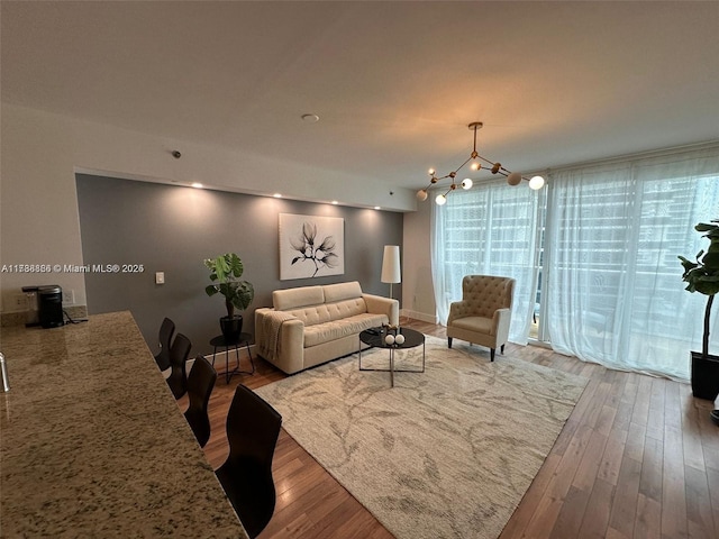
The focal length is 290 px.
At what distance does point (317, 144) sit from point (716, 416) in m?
4.34

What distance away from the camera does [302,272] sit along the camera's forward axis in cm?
436

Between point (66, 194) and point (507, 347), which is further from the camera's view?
point (507, 347)

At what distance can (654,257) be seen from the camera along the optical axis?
10.9ft

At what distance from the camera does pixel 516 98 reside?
2.05 m

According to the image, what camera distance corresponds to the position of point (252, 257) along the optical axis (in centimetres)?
387

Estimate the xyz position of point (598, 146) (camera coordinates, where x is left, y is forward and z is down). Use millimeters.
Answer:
(-2547, 3113, -1313)

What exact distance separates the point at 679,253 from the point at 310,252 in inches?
173

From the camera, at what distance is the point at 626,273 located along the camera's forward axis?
11.5 ft

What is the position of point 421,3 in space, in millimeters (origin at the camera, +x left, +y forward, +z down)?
(-267, 1249, -1137)

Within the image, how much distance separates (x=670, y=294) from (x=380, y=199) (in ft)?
12.5

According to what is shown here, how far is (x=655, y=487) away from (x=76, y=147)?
15.9 ft

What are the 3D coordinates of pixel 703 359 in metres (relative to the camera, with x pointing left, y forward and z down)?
(-3.34, 2.83, 0.88)

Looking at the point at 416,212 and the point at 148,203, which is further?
the point at 416,212

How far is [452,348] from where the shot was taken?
13.7 feet

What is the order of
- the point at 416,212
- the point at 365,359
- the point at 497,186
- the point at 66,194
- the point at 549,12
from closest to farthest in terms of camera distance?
the point at 549,12 < the point at 66,194 < the point at 365,359 < the point at 497,186 < the point at 416,212

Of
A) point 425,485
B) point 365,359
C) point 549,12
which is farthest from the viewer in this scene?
point 365,359

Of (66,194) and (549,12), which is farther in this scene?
(66,194)

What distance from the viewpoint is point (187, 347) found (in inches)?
71.4

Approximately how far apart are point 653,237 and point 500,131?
2.34 m

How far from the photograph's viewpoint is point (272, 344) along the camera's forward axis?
3.44 meters

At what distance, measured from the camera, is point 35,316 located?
6.82ft

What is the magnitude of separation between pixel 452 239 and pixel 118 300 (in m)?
4.70
